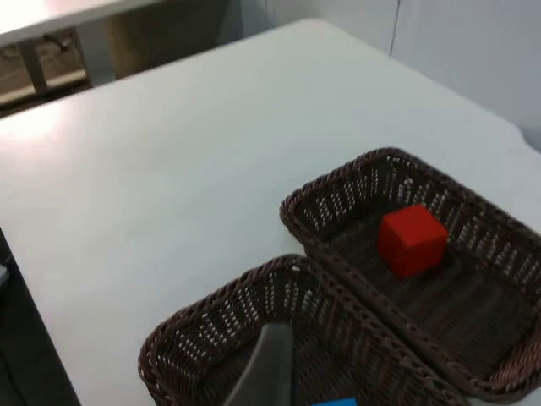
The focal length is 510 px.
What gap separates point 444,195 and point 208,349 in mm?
312

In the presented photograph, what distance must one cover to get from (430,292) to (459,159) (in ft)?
0.860

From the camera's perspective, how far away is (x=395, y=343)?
446 mm

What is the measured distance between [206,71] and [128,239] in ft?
1.350

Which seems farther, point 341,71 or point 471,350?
point 341,71

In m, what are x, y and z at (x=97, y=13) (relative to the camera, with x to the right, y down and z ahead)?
(-0.362, -0.431, 1.096)

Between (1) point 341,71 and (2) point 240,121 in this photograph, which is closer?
(2) point 240,121

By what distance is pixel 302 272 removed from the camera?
51.1 centimetres

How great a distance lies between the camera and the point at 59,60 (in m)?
2.404

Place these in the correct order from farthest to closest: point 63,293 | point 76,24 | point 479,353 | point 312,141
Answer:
point 76,24
point 312,141
point 63,293
point 479,353

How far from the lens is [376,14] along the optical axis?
0.921 meters

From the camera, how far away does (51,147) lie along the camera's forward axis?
757mm

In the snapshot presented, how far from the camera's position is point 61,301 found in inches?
21.93

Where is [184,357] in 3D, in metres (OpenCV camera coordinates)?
(-0.077, 0.128, 0.472)

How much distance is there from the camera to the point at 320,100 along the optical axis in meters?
0.843

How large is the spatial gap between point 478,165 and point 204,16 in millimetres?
945

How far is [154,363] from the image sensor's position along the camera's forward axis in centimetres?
43.7

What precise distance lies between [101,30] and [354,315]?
3.398 ft

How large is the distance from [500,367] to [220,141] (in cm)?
47.6

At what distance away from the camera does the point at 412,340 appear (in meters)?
0.446

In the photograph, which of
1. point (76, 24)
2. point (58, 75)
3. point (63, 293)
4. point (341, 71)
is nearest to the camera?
point (63, 293)

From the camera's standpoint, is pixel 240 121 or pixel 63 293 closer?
pixel 63 293

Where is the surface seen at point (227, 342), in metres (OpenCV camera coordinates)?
(-0.040, 0.121, 0.496)
